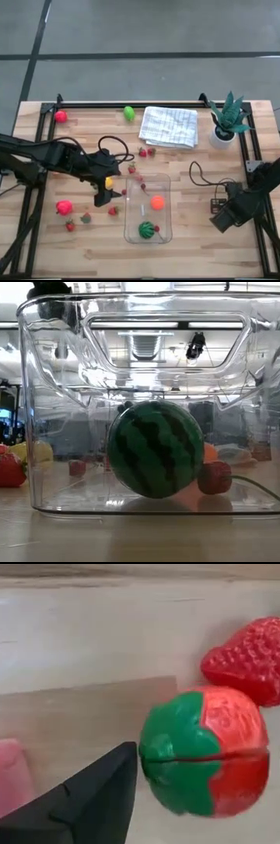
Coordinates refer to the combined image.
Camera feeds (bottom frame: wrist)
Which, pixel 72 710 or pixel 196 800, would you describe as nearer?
pixel 196 800

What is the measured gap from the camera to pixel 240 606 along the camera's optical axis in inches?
4.65

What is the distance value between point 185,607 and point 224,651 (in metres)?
0.023

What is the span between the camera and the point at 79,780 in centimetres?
7.7

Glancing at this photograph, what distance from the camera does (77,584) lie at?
0.362 feet

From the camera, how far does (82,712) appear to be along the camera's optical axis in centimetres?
11.9

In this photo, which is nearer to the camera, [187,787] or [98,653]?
[187,787]

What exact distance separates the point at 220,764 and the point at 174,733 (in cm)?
1.6

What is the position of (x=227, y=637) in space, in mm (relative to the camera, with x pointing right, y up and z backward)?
(34, 26, -120)

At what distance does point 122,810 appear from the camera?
0.087 metres

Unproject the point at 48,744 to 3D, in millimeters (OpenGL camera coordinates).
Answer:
(-32, -14, -120)

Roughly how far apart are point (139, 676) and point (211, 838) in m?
0.078

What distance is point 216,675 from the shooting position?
0.364 feet

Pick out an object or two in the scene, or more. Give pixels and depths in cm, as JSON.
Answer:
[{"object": "strawberry", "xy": [258, 663], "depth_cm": 9.8}, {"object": "red-and-green fruit", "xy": [204, 766], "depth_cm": 8.8}]

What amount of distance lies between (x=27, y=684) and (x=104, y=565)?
49mm

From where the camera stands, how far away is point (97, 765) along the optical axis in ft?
0.284

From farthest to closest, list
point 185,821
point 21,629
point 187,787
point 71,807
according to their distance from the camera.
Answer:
point 185,821, point 21,629, point 187,787, point 71,807

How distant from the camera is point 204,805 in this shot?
91mm
